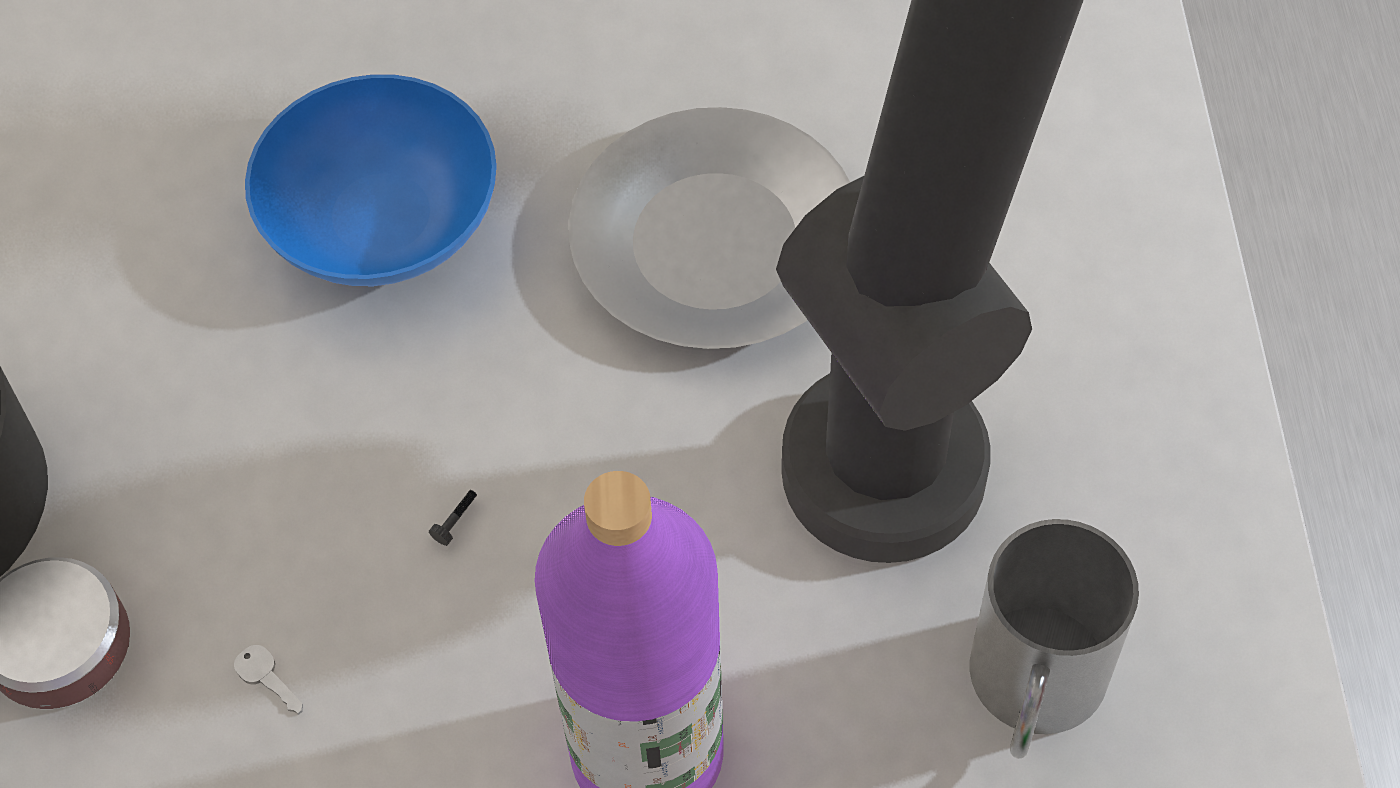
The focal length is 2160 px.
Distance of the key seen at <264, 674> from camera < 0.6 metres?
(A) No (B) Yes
(A) No

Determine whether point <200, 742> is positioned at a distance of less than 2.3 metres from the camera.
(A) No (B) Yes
(B) Yes

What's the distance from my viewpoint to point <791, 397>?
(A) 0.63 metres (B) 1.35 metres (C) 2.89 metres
(B) 1.35 metres

